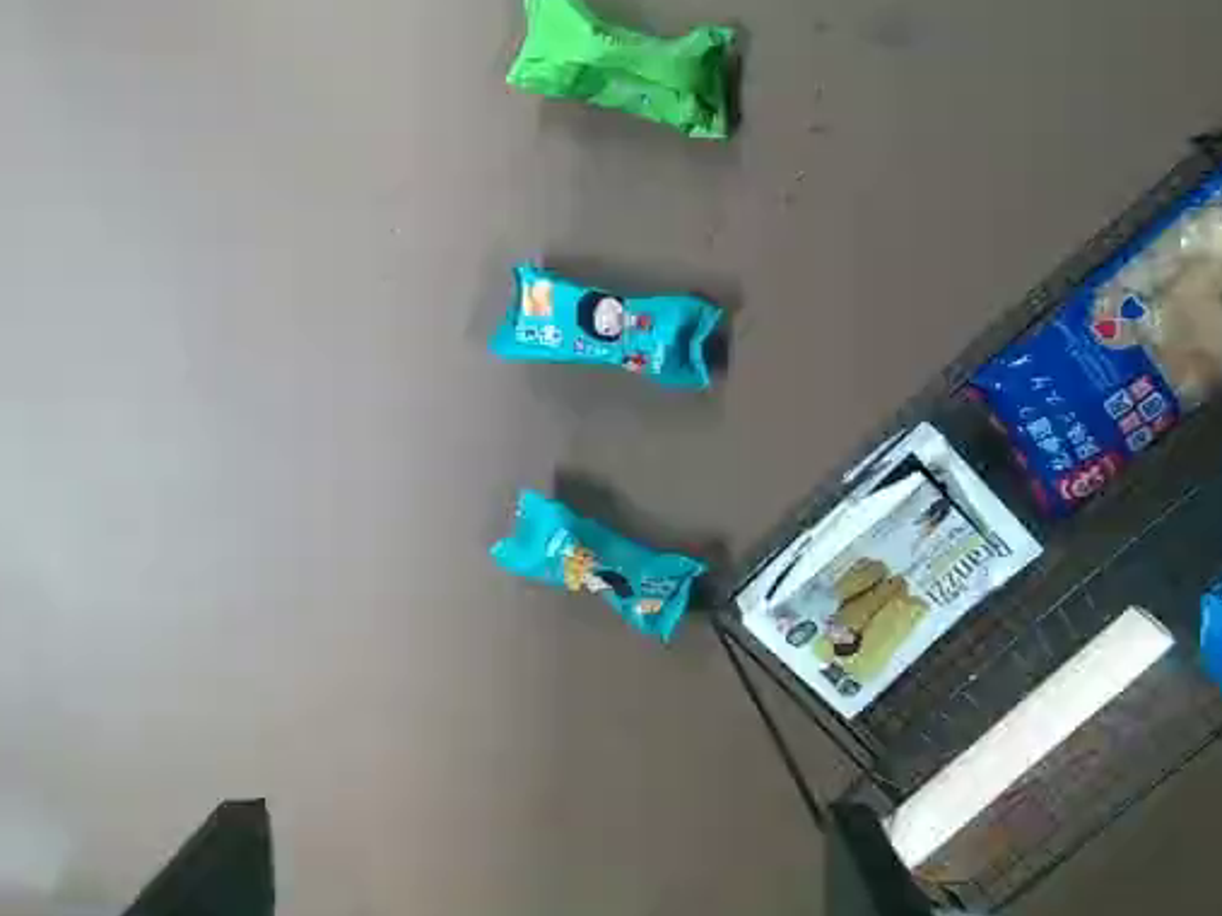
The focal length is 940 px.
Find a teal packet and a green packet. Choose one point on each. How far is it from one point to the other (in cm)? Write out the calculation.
Teal packet: at (562, 550), depth: about 55.2 cm
Green packet: at (579, 56), depth: about 49.5 cm
Offset across the image: about 26.7 cm
Depth offset = 55.2 - 49.5 = 5.7 cm
Straight-line distance = sqrt(offset across the image^2 + depth offset^2) = sqrt(26.7^2 + 5.7^2) = 27.3 cm
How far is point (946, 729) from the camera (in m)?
0.618
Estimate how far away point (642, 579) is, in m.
0.556
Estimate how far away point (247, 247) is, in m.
0.561
